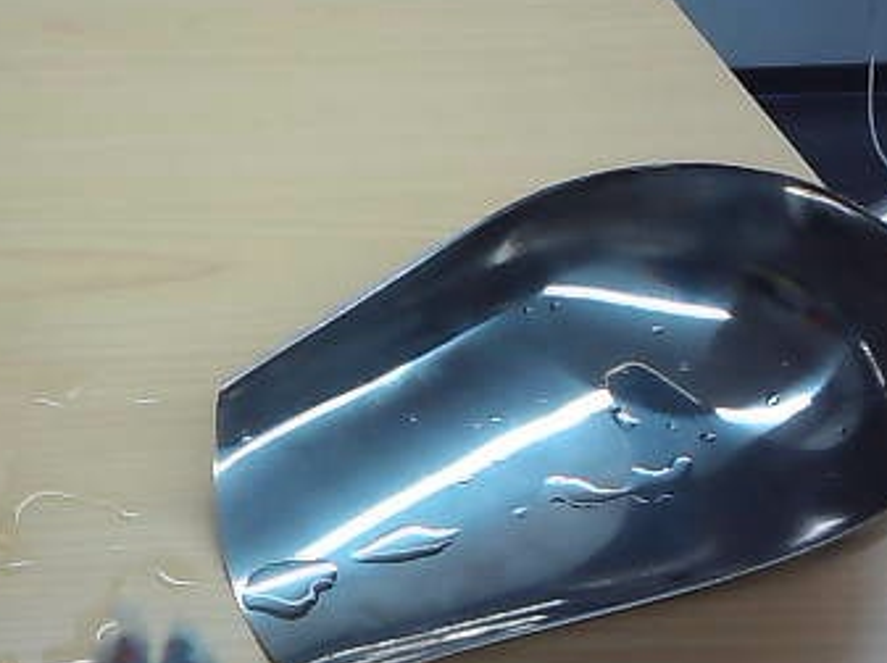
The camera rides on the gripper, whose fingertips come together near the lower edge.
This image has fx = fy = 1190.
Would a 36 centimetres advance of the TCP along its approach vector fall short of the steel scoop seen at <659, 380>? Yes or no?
No

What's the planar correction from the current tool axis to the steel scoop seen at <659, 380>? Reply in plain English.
Shift 9.6 centimetres to the right and 9.9 centimetres down.

